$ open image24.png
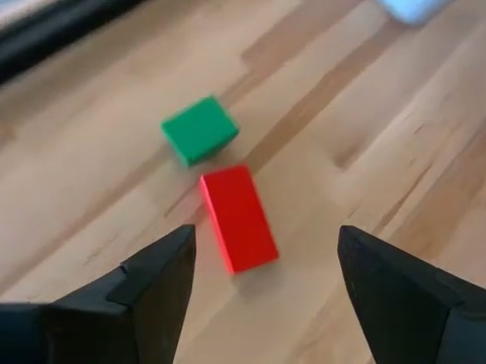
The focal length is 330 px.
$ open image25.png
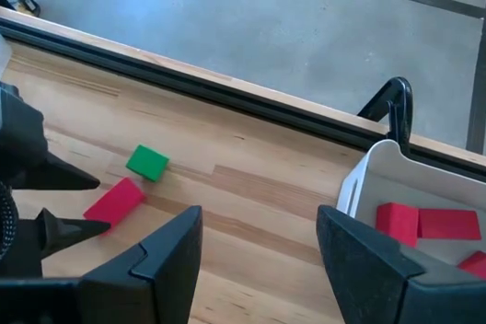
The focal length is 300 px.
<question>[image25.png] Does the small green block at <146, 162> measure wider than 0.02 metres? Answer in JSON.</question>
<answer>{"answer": true}</answer>
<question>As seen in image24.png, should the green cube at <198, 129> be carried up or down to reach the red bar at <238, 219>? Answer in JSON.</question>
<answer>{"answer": "down"}</answer>
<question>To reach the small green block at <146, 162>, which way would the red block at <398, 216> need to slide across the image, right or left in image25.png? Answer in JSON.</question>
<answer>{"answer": "left"}</answer>
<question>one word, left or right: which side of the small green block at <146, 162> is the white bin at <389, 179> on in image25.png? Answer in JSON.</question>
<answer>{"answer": "right"}</answer>
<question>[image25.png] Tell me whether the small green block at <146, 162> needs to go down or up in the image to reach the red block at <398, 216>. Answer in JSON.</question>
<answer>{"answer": "down"}</answer>
